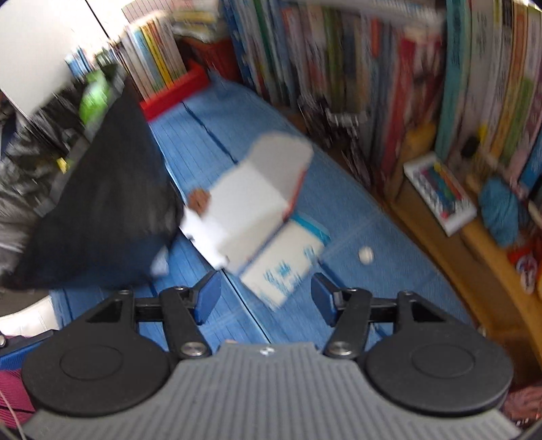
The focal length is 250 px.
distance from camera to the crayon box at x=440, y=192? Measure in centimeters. about 21.3 centimeters
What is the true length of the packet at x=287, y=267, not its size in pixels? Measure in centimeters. about 12.0 centimeters
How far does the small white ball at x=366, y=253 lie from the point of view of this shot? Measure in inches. about 11.6 inches
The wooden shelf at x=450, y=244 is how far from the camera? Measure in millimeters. about 236 millimeters
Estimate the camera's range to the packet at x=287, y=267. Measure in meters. about 0.301 meters
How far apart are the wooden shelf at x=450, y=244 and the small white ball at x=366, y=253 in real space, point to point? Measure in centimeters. about 10.8 centimeters
